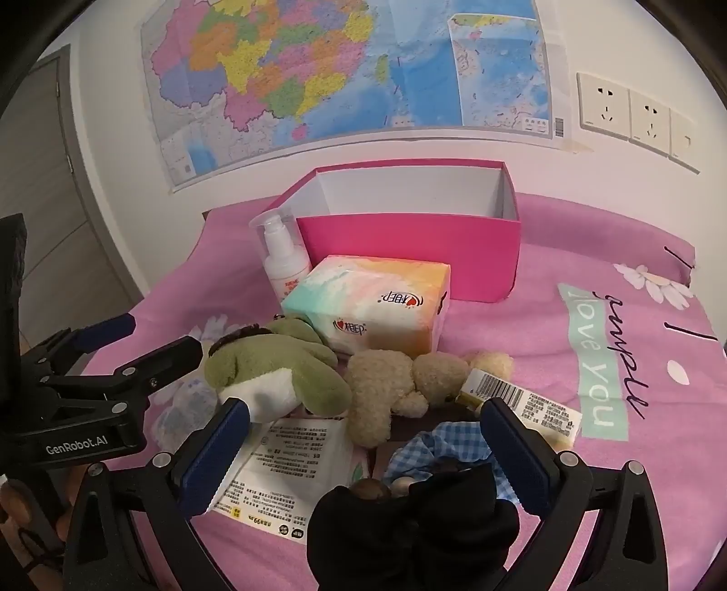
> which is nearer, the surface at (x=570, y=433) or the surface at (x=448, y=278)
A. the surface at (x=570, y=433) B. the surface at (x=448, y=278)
A
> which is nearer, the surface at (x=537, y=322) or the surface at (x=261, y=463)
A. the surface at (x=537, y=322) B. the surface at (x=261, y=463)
B
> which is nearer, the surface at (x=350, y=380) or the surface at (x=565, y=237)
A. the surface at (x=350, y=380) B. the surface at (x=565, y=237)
A
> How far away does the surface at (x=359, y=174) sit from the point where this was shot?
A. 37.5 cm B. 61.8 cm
A
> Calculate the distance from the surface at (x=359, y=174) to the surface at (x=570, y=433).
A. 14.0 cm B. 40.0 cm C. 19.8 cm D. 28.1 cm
B
